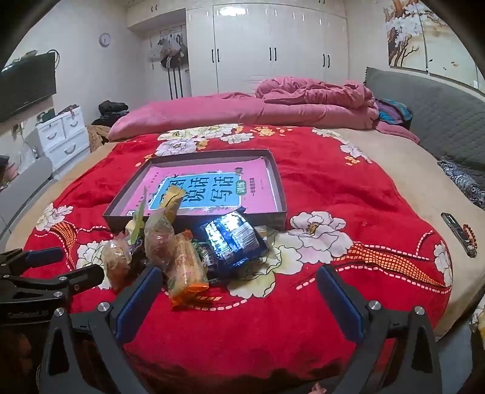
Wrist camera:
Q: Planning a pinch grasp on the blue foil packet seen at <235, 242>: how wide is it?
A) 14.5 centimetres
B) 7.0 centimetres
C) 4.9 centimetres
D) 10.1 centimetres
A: C
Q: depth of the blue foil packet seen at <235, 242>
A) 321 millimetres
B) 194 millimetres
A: B
